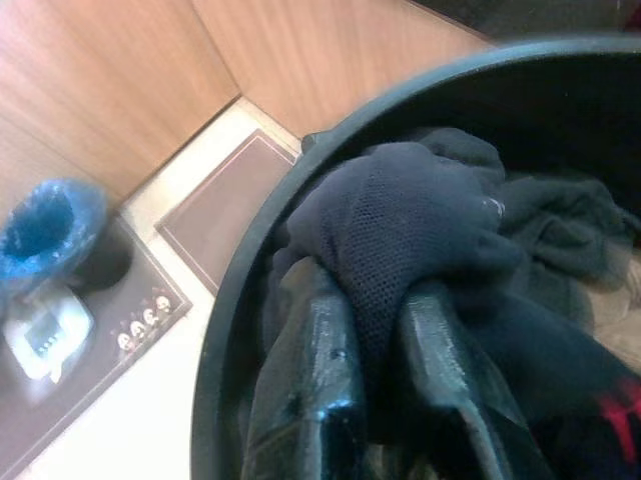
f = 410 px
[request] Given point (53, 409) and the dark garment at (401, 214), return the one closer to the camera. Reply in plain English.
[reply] Looking at point (53, 409) and the dark garment at (401, 214), what sits nearer the lens is the dark garment at (401, 214).
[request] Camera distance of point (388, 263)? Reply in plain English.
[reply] From the lens, point (388, 263) is about 7.1 cm away.
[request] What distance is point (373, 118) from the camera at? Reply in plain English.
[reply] The z-distance from the camera to point (373, 118) is 17.5 cm.
